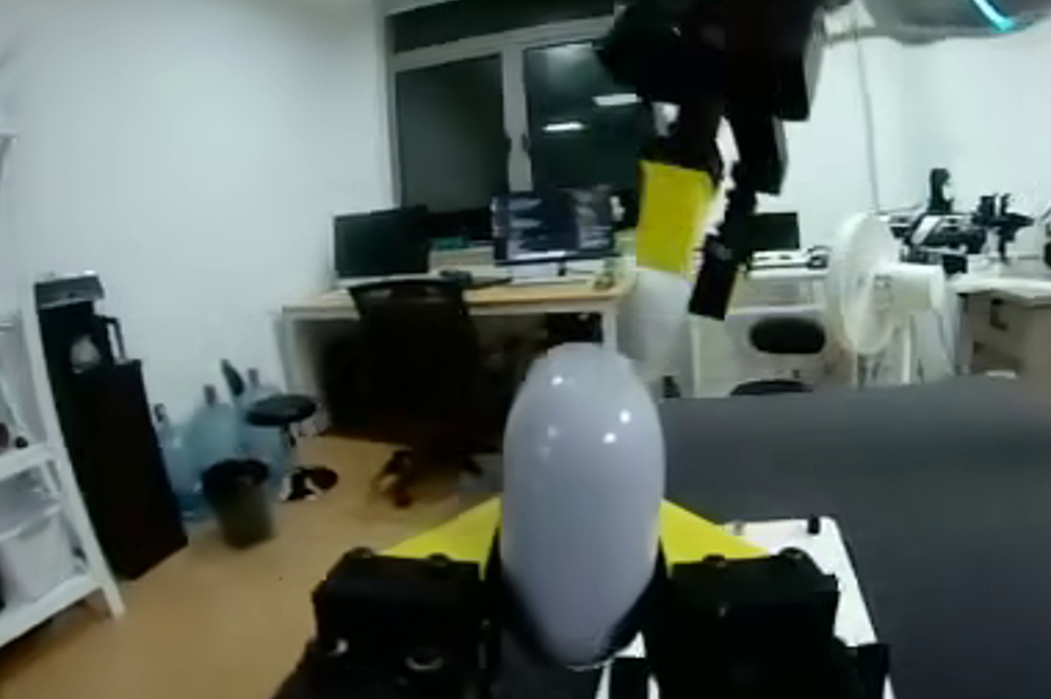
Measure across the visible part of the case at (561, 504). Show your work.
Physical size ≈ 2.5 cm
Edge pixels: (501, 504), (662, 504)
Apparent size = 662 − 501 = 161 px
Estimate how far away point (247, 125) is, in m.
2.453
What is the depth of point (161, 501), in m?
1.559
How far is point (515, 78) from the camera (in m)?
3.214
